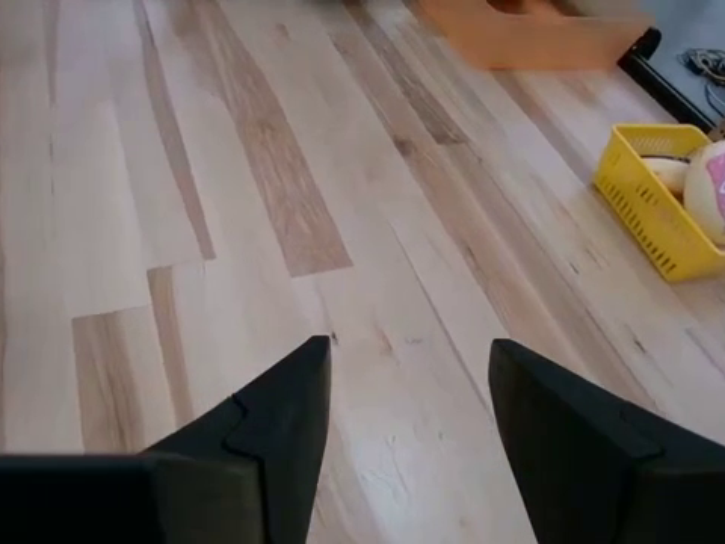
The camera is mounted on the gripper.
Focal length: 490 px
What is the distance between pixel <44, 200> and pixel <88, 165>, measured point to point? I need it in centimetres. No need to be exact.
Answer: Measured point to point, pixel <44, 200> and pixel <88, 165> are 4 cm apart.
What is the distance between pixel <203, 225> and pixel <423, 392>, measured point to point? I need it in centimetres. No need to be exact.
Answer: Measured point to point, pixel <203, 225> and pixel <423, 392> are 19 cm apart.
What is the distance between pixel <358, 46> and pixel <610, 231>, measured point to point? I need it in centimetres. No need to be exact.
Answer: Measured point to point, pixel <358, 46> and pixel <610, 231> are 33 cm apart.
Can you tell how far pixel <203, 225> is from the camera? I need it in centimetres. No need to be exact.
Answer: From the lens, pixel <203, 225> is about 34 cm away.
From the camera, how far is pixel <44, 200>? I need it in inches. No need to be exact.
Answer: From where the picture was taken, pixel <44, 200> is about 13 in away.
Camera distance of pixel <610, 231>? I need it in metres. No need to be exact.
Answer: The camera is separated from pixel <610, 231> by 0.44 m.
